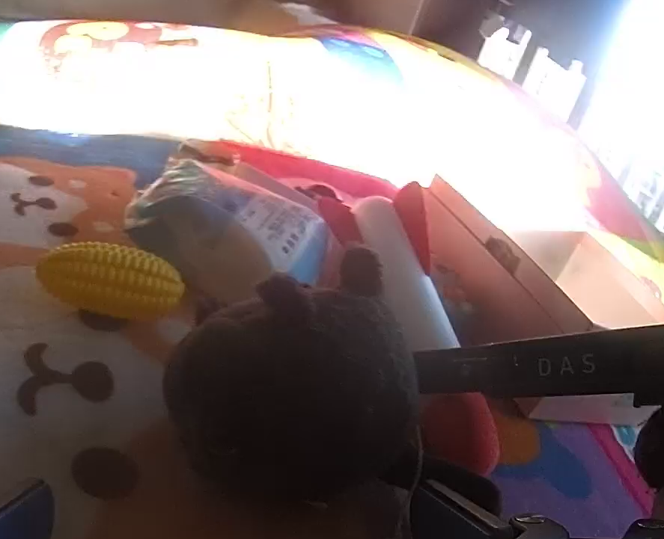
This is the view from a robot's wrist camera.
Q: Next: pixel (571, 372) or pixel (578, 44), which is closer to the camera?
a. pixel (571, 372)
b. pixel (578, 44)
A: a
Q: Next: pixel (343, 154) or the black plush at (294, 394), which is closer to the camera?
a. the black plush at (294, 394)
b. pixel (343, 154)
A: a
Q: Next: pixel (323, 424) or pixel (192, 303), which is closer to the camera?
a. pixel (192, 303)
b. pixel (323, 424)
A: b
Q: Next: pixel (644, 173) or pixel (261, 341), which is closer to the camera?
a. pixel (261, 341)
b. pixel (644, 173)
A: a
Q: how far is pixel (323, 424) from the black plush at (294, 394) in real life
A: 13 millimeters
